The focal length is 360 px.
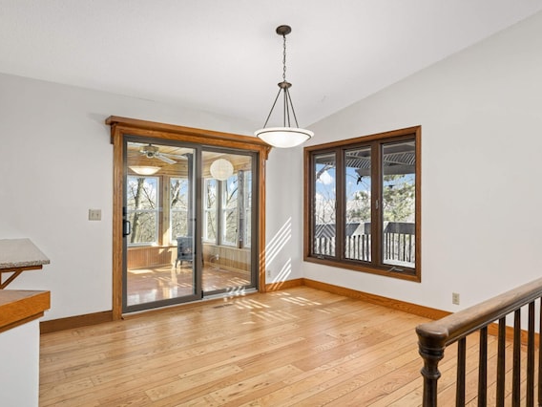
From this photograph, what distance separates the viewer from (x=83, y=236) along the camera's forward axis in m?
3.68

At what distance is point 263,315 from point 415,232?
1.99 metres

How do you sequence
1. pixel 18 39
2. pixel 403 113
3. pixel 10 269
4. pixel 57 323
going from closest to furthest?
pixel 10 269
pixel 18 39
pixel 57 323
pixel 403 113

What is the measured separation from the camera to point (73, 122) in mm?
3616

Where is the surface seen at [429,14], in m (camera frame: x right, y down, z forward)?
(1.34, -1.59, 3.03)

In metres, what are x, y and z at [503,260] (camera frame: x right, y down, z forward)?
(2.21, 0.54, 3.43)

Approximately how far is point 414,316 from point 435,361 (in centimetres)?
334

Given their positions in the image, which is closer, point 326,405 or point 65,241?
point 326,405

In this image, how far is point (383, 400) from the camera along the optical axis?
91.4 inches

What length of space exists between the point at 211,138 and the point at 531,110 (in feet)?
10.9

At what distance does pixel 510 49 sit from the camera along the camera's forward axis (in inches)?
132

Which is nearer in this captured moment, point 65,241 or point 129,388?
point 129,388

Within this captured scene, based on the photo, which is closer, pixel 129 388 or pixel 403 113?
pixel 129 388

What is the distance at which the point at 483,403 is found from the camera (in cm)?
123

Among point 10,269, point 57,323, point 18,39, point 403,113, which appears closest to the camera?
point 10,269

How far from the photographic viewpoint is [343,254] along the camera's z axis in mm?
5080

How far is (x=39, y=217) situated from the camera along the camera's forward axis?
3.43 m

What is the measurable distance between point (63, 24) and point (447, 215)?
3.94 metres

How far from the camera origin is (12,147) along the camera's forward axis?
3.29 meters

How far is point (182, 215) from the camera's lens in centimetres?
449

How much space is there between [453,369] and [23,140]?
4.18m

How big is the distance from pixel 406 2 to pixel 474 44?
1196 millimetres

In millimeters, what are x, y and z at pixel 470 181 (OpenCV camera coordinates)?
(2032, -228, 3659)
